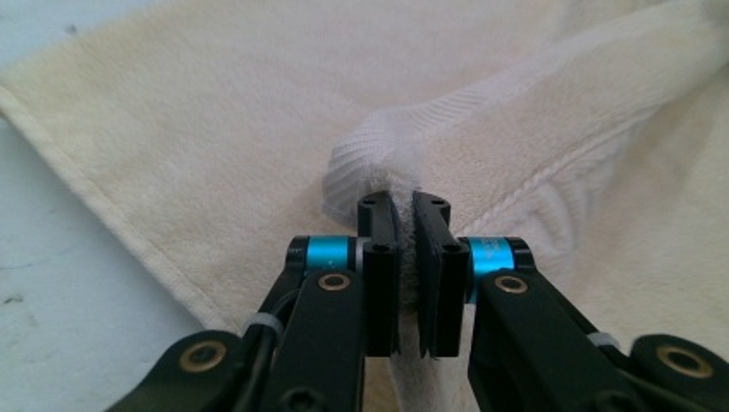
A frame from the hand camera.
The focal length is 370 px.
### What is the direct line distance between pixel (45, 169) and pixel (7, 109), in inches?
1.6

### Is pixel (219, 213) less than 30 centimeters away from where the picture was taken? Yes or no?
yes

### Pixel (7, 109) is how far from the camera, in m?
0.156

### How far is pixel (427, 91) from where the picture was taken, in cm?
19.0

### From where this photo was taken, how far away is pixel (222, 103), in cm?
17.1

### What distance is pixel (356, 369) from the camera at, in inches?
2.0

